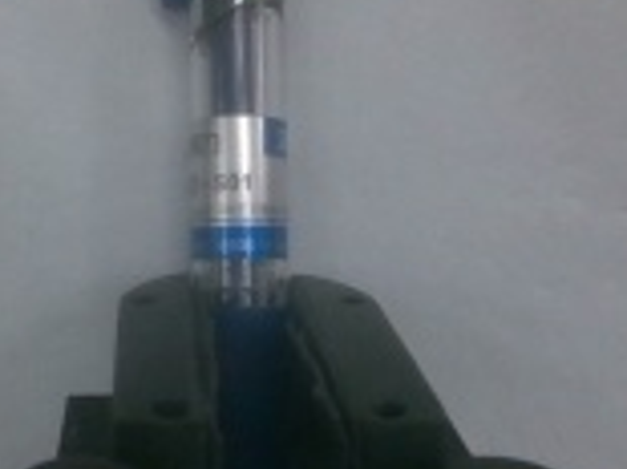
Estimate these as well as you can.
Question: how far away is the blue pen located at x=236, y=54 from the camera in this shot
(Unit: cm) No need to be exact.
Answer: 9 cm

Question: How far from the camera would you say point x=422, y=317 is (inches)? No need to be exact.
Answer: 5 in

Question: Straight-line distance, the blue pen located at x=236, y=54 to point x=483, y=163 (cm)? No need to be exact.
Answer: 4 cm

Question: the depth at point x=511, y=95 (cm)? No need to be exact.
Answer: 12 cm

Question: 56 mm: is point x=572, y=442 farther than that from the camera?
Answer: yes

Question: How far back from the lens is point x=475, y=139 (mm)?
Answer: 117 mm

